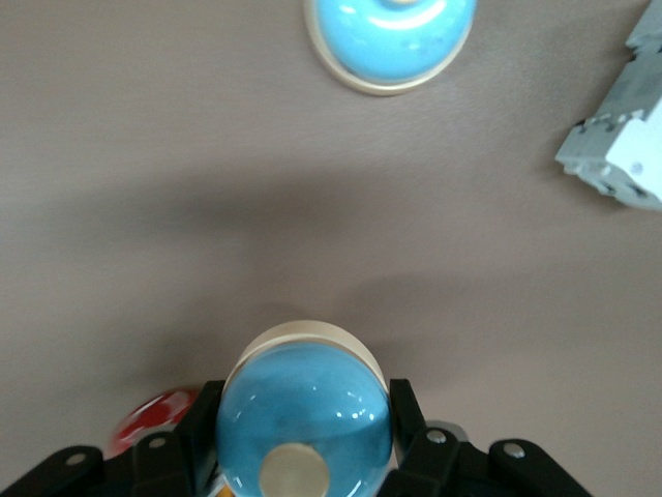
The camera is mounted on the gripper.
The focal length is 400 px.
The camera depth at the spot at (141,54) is 7 inches.
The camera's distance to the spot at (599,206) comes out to 7 inches.
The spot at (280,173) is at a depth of 7 inches.
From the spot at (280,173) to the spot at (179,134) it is 2 inches.
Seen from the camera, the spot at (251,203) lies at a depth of 7 inches.
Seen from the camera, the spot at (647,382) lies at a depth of 8 inches.
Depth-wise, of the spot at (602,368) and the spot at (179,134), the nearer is the spot at (179,134).
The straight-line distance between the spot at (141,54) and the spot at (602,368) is 10 inches.
